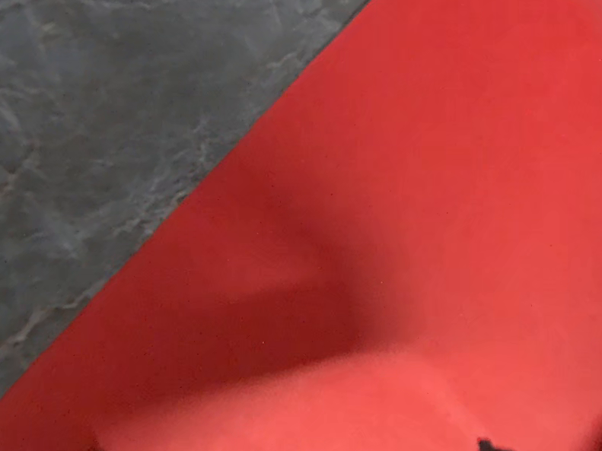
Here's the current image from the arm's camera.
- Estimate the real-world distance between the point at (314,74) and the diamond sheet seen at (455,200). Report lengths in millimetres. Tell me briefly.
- The point at (314,74) and the diamond sheet seen at (455,200) are 44mm apart.
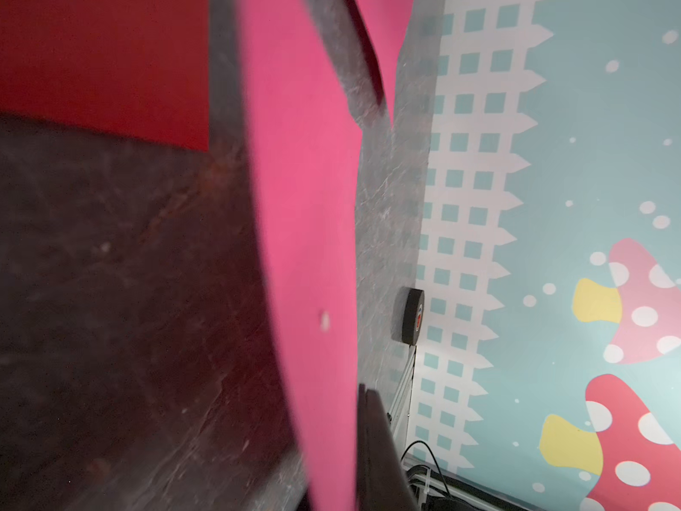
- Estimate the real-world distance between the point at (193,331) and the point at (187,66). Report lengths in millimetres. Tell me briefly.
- The point at (193,331) and the point at (187,66) are 76mm apart.
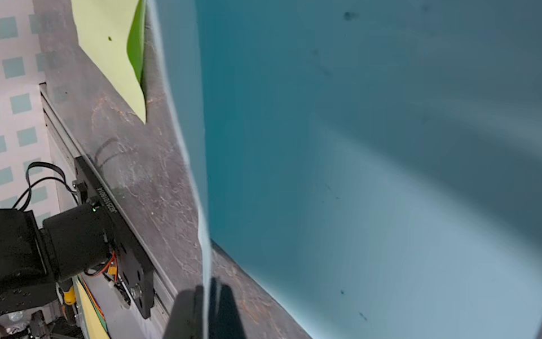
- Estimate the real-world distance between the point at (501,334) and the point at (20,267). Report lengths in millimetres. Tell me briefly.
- The point at (501,334) and the point at (20,267) are 328mm apart.
